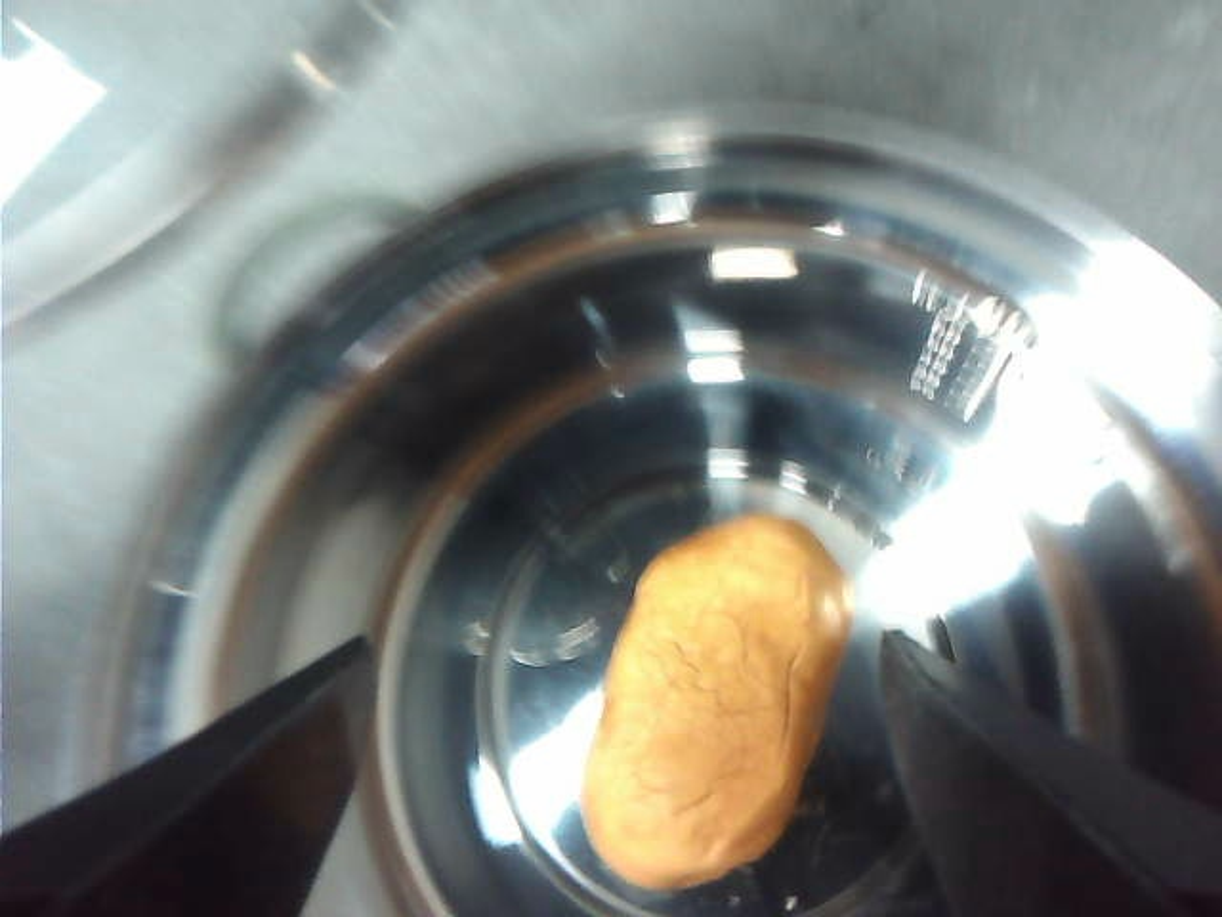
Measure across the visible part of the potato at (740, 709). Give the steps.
Physical size ≈ 5.0 cm
Opposite edges: (605, 672), (821, 732)
Apparent size = √((821 - 605)² + (732 - 672)²) = 224 px
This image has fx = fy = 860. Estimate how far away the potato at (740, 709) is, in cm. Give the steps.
Depth = focal length × physical size / apparent size = 860 × 5.0 / 224 = 19.2 cm
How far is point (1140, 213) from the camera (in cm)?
31.2
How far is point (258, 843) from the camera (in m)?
0.092
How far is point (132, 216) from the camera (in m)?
0.390
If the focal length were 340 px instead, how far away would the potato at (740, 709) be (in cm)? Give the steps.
Depth = focal length × physical size / apparent size = 340 × 5.0 / 224 = 7.6 cm
